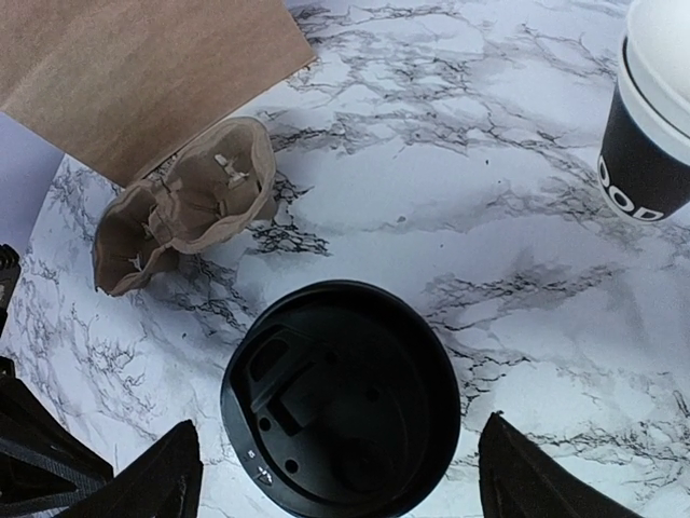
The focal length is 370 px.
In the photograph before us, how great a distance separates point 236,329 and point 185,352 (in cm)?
5.7

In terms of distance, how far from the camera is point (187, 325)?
0.967 feet

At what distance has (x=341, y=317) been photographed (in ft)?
0.38

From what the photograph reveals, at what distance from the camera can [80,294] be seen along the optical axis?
375 millimetres

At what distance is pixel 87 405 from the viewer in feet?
1.06

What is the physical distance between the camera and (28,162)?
18.94 inches

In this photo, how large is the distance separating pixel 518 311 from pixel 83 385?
42.7 centimetres

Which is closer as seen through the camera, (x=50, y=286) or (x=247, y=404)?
(x=247, y=404)

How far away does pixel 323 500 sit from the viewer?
10.2 cm

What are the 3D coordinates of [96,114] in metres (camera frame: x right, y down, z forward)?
(-0.230, -0.135, 0.289)

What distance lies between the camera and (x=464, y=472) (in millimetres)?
189

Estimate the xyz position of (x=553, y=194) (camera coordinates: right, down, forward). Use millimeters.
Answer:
(144, -40, 215)

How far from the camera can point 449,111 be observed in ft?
0.85

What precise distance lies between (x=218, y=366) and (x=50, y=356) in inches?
11.91

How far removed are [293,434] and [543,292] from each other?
0.17m

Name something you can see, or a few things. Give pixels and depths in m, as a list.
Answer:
- crumpled brown cardboard carrier (178, 205): 0.279 m

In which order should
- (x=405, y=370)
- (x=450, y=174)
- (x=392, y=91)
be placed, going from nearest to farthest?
1. (x=405, y=370)
2. (x=450, y=174)
3. (x=392, y=91)

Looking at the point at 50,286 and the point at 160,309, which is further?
the point at 50,286
